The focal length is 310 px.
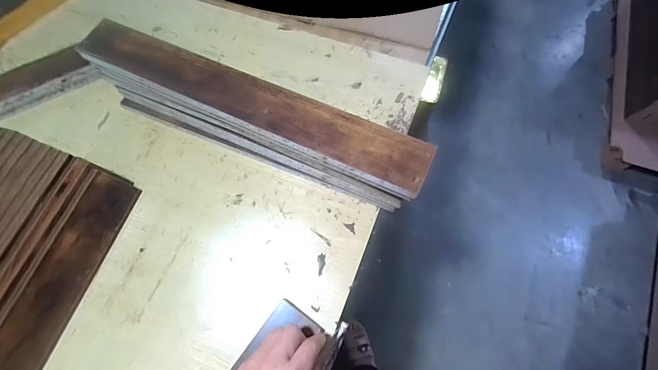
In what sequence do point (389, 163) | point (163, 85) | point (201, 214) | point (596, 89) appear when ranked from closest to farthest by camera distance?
point (389, 163), point (163, 85), point (201, 214), point (596, 89)

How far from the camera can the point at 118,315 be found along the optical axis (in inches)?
15.73

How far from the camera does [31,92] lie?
502 mm

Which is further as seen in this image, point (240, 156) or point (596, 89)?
point (596, 89)

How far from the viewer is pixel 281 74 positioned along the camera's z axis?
0.530 metres

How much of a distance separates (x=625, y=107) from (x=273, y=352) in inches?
70.71

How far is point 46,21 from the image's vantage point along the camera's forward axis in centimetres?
56.1

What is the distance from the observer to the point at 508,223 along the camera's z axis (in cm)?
132.4

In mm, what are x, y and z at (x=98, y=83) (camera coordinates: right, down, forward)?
(-382, -168, 512)

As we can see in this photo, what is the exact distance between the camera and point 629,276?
4.031ft

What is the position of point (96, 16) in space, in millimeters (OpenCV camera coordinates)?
(-434, -314, 577)

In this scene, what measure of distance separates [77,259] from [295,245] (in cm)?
27.6

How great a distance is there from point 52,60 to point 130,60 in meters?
0.255

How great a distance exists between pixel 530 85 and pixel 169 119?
1.773 meters

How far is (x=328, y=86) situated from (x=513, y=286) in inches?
46.69

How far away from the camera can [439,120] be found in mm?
1418

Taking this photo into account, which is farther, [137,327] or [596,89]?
[596,89]

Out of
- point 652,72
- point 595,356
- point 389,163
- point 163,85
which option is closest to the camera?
point 389,163

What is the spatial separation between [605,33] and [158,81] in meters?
2.272

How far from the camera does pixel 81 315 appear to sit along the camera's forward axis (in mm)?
405

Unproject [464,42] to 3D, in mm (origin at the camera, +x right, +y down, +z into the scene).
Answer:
(682, -716, 1559)

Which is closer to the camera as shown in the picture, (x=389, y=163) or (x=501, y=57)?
(x=389, y=163)

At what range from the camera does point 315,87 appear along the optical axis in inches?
20.43
